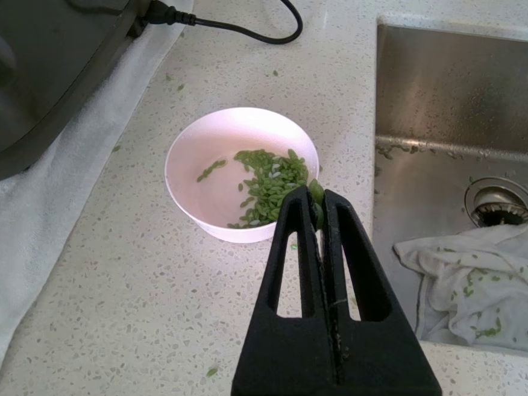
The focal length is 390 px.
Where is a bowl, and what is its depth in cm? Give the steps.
Position in the image: (239, 128)
Opposite edges: (197, 223), (278, 114)
Size in the image = √((278 - 197)² + (223 - 114)²) = 136 px
Physical size ≈ 11.5 cm
Distance = focal length · physical size / size in the image = 390 · 11.5 / 136 = 33.0 cm
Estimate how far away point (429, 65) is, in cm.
52.4
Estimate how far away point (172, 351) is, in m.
0.269
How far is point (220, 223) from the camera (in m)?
0.308
